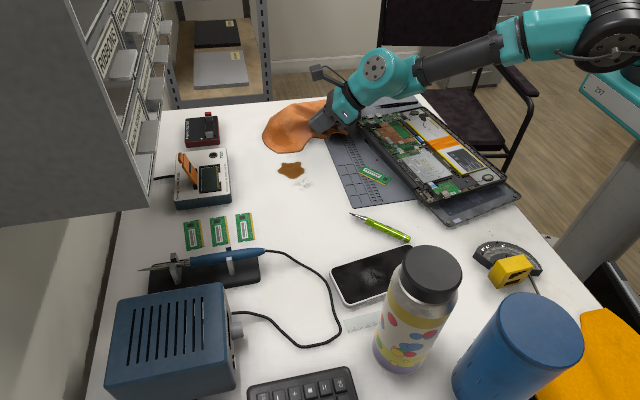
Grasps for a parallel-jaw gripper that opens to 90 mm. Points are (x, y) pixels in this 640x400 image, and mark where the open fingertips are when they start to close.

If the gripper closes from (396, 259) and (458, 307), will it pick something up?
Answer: Yes

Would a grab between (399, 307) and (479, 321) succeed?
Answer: No

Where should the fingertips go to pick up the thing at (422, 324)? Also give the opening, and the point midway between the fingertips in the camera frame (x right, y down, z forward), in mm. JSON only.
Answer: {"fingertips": [[385, 268], [466, 306]], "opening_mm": 89, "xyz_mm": [112, 93, 393]}

